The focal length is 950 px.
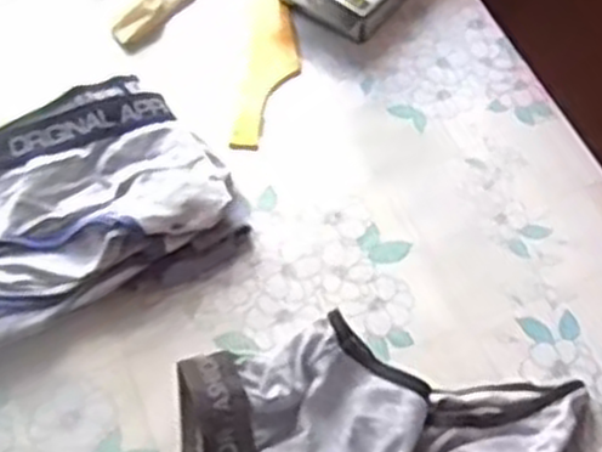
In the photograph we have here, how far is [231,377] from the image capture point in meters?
0.64

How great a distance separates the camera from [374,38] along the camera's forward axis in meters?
0.87

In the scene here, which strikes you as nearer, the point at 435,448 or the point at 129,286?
the point at 435,448

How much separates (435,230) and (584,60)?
959 mm

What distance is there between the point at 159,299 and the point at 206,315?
3.6 cm

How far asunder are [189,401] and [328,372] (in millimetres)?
93

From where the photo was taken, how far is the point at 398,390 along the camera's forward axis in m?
0.62

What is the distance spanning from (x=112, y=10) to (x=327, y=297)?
0.36 metres

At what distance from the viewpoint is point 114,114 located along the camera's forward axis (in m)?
0.75

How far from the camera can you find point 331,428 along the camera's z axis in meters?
0.62

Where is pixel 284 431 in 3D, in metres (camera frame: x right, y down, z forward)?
(-0.010, 0.134, 0.629)

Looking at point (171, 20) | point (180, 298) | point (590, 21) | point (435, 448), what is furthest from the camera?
point (590, 21)

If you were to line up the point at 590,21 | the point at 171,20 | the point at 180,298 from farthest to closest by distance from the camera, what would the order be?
the point at 590,21 > the point at 171,20 > the point at 180,298

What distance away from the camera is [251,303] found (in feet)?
2.33

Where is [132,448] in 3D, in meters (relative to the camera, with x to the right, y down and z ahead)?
(-0.111, 0.148, 0.655)

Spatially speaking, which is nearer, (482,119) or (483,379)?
(483,379)

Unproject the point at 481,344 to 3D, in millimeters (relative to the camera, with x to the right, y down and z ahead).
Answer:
(131, 86, 682)

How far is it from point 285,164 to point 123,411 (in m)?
0.24

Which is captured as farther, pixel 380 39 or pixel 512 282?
pixel 380 39

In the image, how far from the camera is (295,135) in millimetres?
801

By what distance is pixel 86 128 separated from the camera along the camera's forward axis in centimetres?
74.8

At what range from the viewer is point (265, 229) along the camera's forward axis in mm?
748

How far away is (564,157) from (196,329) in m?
0.33
